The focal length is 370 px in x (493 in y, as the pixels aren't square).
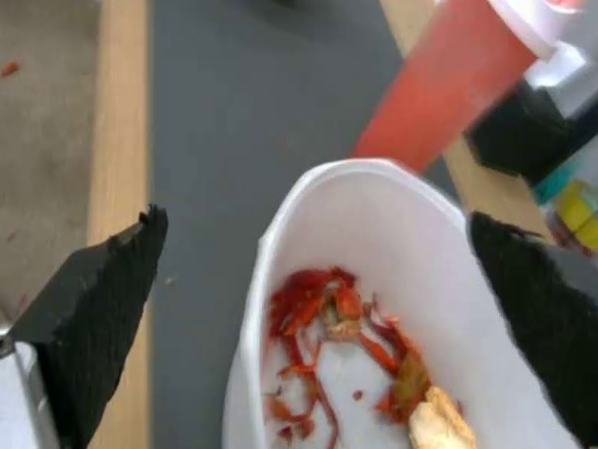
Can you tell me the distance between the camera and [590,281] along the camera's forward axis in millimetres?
87

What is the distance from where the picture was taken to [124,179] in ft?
0.869

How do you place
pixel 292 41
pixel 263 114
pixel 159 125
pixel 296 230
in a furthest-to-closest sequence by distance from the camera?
pixel 292 41 > pixel 263 114 > pixel 159 125 > pixel 296 230

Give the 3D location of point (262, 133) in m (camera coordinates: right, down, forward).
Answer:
(-0.036, -0.067, 0.357)

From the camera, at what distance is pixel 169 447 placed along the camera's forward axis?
20.8 centimetres

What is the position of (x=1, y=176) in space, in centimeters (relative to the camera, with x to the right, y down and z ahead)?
(-77.8, -9.4, 92.3)

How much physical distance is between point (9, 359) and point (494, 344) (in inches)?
10.76

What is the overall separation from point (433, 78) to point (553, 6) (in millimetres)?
83

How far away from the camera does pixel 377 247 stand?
0.285m

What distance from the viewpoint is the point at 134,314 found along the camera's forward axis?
10.4 cm

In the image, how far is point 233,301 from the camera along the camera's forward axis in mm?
266

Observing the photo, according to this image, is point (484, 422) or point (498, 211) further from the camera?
point (498, 211)

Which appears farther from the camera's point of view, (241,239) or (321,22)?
(321,22)

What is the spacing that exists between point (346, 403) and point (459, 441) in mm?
81

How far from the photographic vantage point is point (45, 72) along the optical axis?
111.6cm

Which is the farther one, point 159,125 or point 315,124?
point 315,124

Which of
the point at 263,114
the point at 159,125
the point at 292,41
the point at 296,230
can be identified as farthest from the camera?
the point at 292,41

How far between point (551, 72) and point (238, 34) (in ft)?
1.512

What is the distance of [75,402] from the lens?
0.252 ft

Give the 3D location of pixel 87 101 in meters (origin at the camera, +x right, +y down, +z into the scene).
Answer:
(-0.681, -0.297, 1.152)

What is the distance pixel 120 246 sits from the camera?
99 millimetres

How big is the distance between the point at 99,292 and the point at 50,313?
12 millimetres

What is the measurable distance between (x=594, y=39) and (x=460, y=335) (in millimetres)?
668
